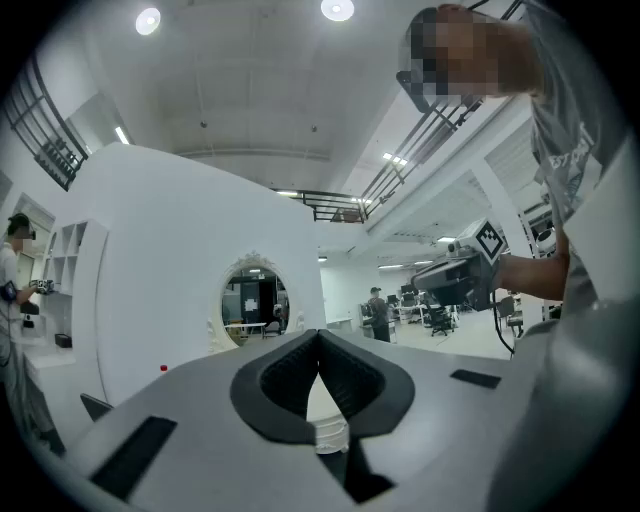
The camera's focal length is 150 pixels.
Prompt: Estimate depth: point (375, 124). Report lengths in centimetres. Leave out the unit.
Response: 314.2

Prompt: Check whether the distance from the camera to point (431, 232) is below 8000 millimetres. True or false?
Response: True.

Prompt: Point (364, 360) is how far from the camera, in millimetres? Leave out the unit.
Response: 65

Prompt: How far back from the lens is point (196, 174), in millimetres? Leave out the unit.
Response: 1045

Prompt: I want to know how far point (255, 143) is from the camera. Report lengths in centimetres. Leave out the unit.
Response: 382.2

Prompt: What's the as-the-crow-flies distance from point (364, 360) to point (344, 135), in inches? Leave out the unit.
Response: 205.8

